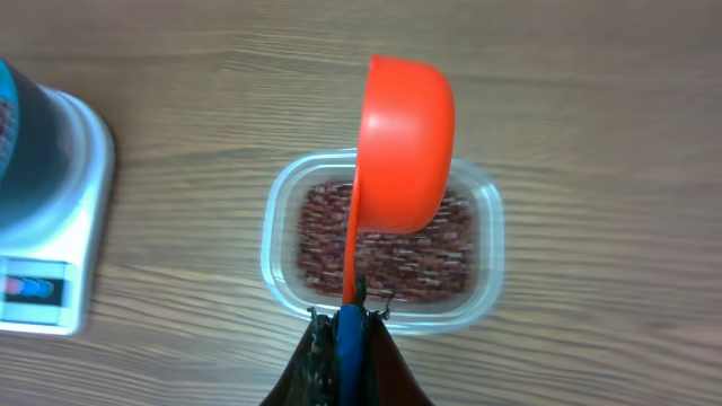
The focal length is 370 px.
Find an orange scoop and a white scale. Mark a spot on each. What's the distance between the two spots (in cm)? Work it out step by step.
Orange scoop: at (407, 116), depth ≈ 12.4 cm
White scale: at (51, 238), depth ≈ 32.1 cm
Difference in the image plane ≈ 29.5 cm
Depth difference = 32.1 − 12.4 = 19.7 cm
Total distance = √(difference in the image plane² + depth difference²) = √(29.5² + 19.7²) = 35.5 cm
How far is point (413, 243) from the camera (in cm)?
28.7
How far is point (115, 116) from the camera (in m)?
0.368
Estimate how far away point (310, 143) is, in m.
0.341
